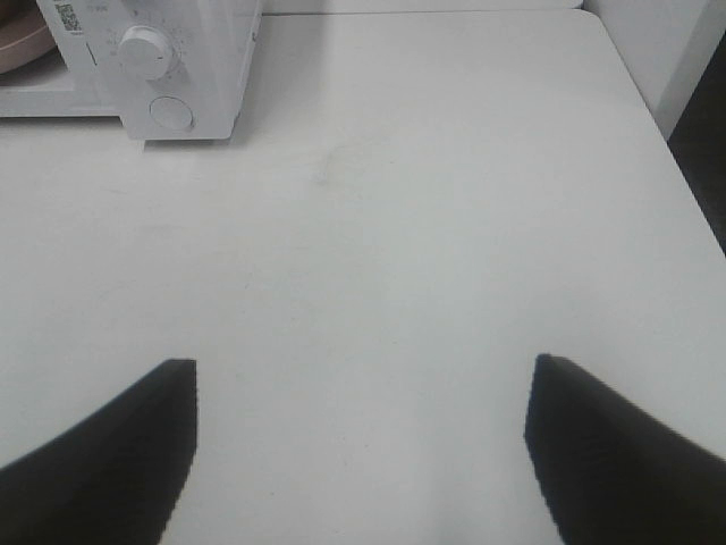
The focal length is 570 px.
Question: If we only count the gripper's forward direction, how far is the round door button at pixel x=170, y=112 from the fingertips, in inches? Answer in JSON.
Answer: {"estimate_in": 15.9}

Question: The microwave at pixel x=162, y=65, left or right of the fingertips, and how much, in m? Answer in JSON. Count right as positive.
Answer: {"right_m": -0.146}

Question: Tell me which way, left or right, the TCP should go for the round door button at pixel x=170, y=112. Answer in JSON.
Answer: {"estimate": "left"}

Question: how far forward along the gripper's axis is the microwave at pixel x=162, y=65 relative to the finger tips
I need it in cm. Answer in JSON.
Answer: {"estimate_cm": 36.1}

